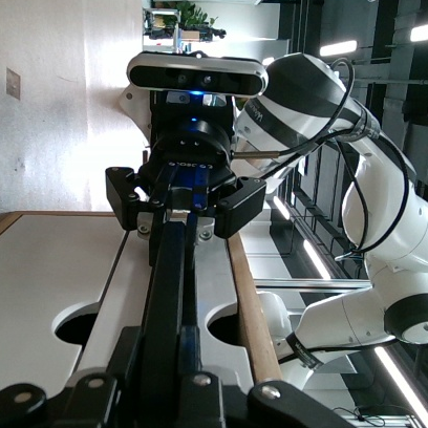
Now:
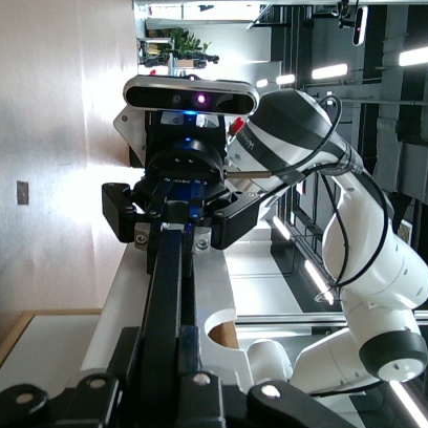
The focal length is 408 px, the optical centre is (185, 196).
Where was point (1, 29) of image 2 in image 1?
out of view
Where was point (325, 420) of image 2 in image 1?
on the gripper
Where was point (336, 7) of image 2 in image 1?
out of view
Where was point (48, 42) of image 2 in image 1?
out of view
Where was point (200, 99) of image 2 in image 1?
moved
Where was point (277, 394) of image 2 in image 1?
on the gripper
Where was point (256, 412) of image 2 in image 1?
on the gripper
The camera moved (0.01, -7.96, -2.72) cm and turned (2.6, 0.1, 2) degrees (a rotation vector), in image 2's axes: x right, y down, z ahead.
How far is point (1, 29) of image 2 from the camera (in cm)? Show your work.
In image 1: out of view, so can't triangulate
Depth ≈ 36.9 cm
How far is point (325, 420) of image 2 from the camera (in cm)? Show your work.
In image 1: it moves with the camera, so can't triangulate
Depth ≈ 9.8 cm
